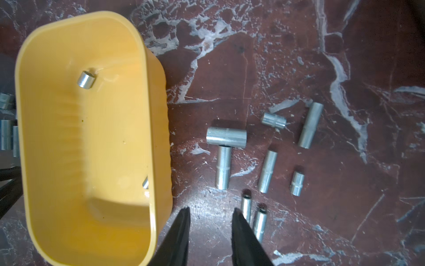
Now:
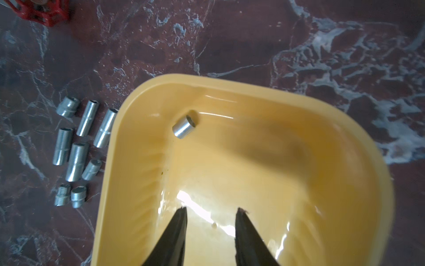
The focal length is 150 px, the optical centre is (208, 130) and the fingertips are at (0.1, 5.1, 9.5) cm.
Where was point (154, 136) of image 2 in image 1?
[62, 88]
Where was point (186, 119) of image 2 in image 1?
[83, 73]
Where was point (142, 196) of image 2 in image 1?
[64, 134]
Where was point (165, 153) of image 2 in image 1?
[80, 105]
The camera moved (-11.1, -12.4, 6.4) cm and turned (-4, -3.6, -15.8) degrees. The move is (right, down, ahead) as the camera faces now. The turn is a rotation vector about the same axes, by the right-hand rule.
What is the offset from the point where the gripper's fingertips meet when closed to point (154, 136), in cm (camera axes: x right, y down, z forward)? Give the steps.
In image 1: (62, 88)
Lens distortion: small
With the camera's turn undone = (62, 88) rotated by (4, 3.6, 15.8) degrees = (93, 43)
Disparity in y = 43 - 136 = -93 px
Pixels from centre = 43 - 130 = -87 px
Depth = (focal length · move down - pixels from centre · move ahead) / disparity = (150 · (-12.4) - (-87) · 6.4) / (-93) = (-1860 - (-556.8)) / (-93) = -1303.2 / (-93) = 14.0 cm
Right of the camera = (x - centre x) · depth / focal length = (154 - 208) · 14.0 / 150 = -5.0 cm
Down from the camera = (y - centre y) · depth / focal length = (136 - 130) · 14.0 / 150 = 0.6 cm
From the fingertips = (right, down, depth) - fingertips = (-5.0, 0.6, 14.0) - (0.1, 5.1, 9.5) = (-5.1, -4.5, 4.5) cm
Between the fingers? no
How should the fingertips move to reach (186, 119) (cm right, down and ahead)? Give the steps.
In image 1: (83, 73)
Lens distortion: small
With the camera's turn undone = (83, 73) rotated by (4, 3.6, 15.8) degrees = (115, 33)
Disparity in y = 33 - 119 = -86 px
Pixels from centre = 33 - 130 = -97 px
Depth = (focal length · move down - pixels from centre · move ahead) / disparity = (150 · (-12.4) - (-97) · 6.4) / (-86) = (-1860 - (-620.8)) / (-86) = -1239.2 / (-86) = 14.4 cm
Right of the camera = (x - centre x) · depth / focal length = (186 - 208) · 14.4 / 150 = -2.1 cm
Down from the camera = (y - centre y) · depth / focal length = (119 - 130) · 14.4 / 150 = -1.1 cm
From the fingertips = (right, down, depth) - fingertips = (-2.1, -1.1, 14.4) - (0.1, 5.1, 9.5) = (-2.2, -6.2, 4.9) cm
Between the fingers? no
